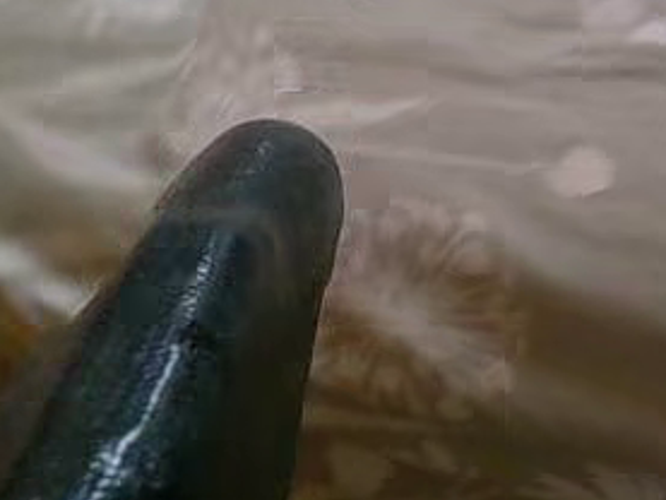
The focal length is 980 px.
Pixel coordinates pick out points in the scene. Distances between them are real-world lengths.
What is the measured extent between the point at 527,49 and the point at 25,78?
216mm

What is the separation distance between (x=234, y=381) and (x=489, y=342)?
0.917ft

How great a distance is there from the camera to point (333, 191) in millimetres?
105

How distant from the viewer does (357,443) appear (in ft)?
1.286

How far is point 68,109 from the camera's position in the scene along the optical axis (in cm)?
42.2

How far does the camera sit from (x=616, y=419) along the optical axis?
329 mm

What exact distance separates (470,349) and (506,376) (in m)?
0.016

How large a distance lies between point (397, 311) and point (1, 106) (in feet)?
0.650

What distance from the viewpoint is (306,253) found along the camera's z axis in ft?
0.297

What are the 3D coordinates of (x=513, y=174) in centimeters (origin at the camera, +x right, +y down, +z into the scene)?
(6.4, -2.7, 34.5)

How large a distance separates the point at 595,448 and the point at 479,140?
0.117 meters

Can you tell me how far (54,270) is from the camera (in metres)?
0.406

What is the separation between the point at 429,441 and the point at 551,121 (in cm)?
12.8

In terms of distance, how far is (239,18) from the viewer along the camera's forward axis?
41.9 centimetres

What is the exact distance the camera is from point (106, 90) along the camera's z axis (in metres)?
0.421

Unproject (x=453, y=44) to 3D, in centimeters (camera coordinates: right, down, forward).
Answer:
(4.6, -8.1, 37.7)

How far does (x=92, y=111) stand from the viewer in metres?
0.418

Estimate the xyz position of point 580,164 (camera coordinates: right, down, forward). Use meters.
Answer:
(0.087, -0.030, 0.338)
